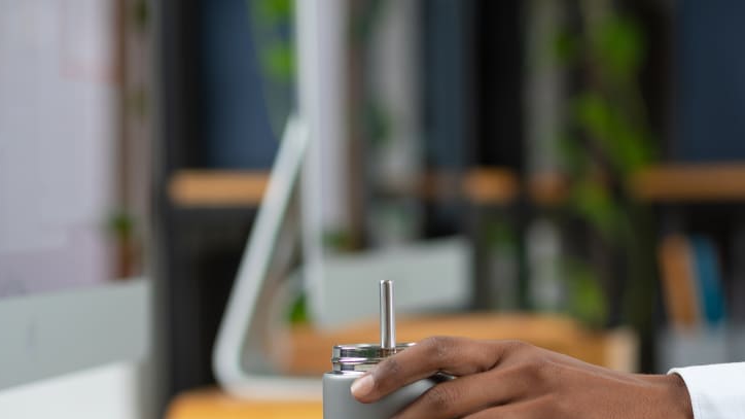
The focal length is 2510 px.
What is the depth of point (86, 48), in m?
1.854
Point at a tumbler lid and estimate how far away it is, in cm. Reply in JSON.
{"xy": [361, 355], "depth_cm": 129.7}
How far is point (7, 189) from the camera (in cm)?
167.8
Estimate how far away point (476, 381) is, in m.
1.299
